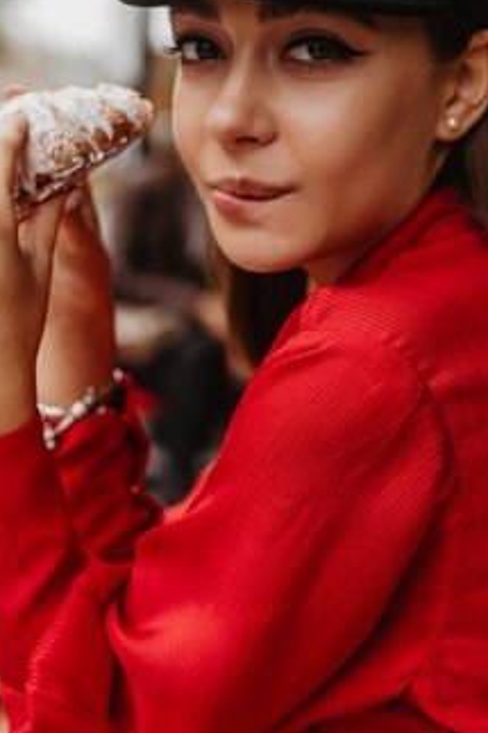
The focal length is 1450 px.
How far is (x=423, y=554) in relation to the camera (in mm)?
1036

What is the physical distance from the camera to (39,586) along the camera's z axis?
105 cm

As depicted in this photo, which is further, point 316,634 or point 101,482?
point 101,482

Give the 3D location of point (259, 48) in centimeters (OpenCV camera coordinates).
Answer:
(1, -24, 113)

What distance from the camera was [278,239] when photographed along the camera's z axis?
1152mm

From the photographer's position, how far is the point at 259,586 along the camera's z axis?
3.23ft

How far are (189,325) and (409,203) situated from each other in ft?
15.8

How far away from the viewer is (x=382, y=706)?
42.2 inches

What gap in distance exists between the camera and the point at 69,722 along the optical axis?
1032mm

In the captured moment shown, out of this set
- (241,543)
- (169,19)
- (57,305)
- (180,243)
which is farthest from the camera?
(180,243)

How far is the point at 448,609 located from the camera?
1.03m

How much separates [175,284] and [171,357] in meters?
0.30

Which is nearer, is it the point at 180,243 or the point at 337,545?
the point at 337,545

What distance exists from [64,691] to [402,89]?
52cm

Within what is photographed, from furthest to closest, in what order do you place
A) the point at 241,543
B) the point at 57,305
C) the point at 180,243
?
the point at 180,243 > the point at 57,305 > the point at 241,543

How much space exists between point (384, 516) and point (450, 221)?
30 cm

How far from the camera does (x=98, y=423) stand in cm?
143

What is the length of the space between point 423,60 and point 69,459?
1.68 ft

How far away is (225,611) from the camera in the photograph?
0.99 metres

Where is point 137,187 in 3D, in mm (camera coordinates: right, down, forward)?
(-434, -726, 5974)

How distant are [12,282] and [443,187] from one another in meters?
0.40

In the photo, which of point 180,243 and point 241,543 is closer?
point 241,543

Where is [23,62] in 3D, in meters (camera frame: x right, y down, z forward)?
(-8.50, -11.70, 57.07)
